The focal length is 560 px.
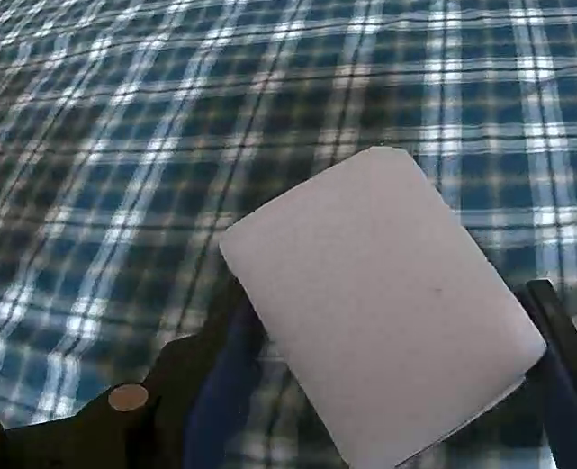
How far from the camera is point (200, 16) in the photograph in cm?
28.9

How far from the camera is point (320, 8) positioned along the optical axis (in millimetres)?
263

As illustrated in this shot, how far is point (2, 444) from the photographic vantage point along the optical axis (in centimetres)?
7.6

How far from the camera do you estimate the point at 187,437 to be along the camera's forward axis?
0.079m

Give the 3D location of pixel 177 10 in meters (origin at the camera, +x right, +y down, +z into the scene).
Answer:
(-0.068, -0.126, 0.299)

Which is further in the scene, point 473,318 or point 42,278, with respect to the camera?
point 42,278

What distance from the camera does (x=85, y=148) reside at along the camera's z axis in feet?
0.797

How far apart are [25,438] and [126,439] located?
0.020 meters

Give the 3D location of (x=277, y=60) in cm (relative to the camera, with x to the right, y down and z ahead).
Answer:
(-0.6, -7.8, 24.4)

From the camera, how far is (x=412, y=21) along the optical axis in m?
0.237

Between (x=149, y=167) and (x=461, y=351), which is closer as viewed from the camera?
(x=461, y=351)

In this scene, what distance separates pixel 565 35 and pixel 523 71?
0.108 ft

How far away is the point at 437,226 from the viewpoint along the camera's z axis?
0.345 ft

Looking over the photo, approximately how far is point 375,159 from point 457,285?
3.3 centimetres

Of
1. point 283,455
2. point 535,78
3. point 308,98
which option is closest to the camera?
point 283,455

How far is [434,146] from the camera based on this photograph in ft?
0.621

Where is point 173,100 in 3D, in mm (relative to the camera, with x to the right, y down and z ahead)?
(-54, -60, 246)

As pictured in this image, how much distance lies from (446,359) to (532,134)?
118mm

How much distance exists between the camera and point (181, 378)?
3.52 inches

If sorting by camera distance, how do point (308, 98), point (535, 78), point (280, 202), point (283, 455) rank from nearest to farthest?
point (280, 202), point (283, 455), point (535, 78), point (308, 98)

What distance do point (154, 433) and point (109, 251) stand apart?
130mm
